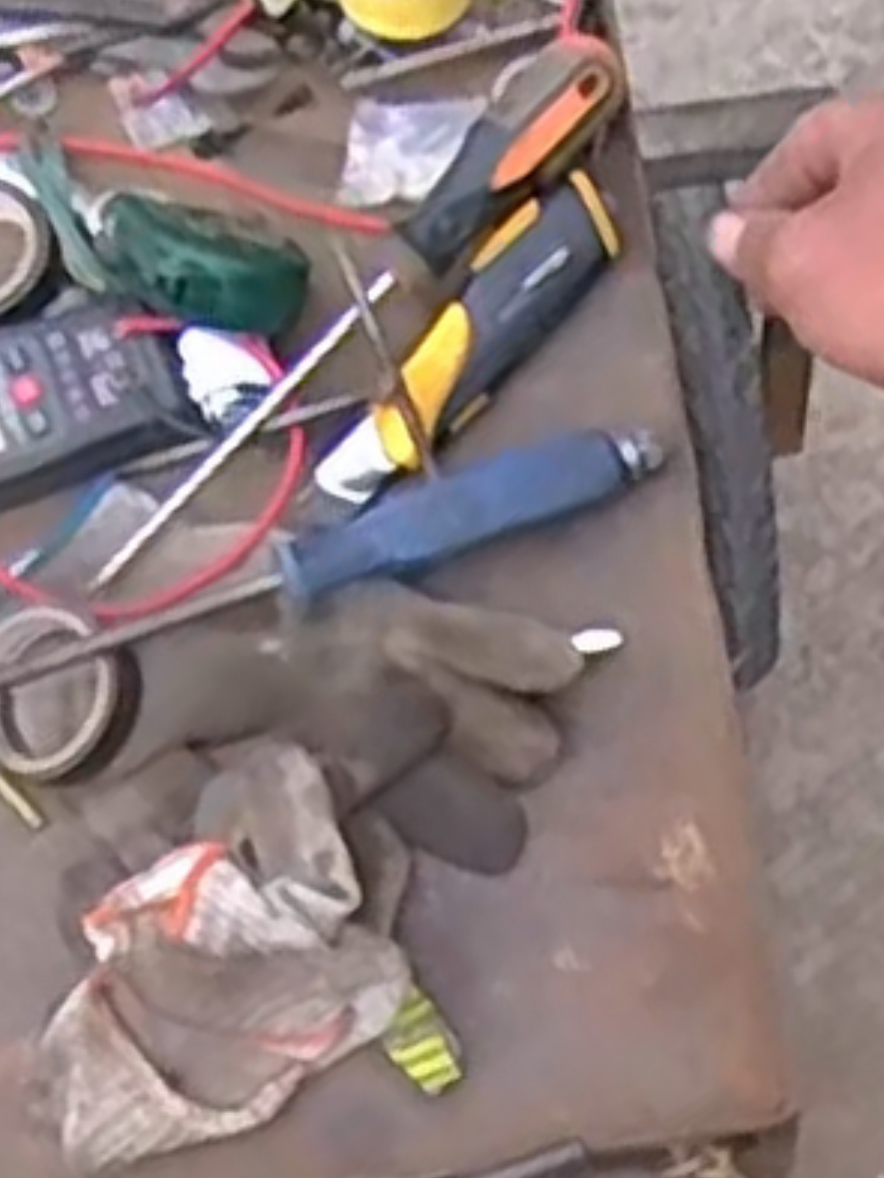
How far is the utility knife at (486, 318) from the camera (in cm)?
67.8
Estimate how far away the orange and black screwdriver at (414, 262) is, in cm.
66.5
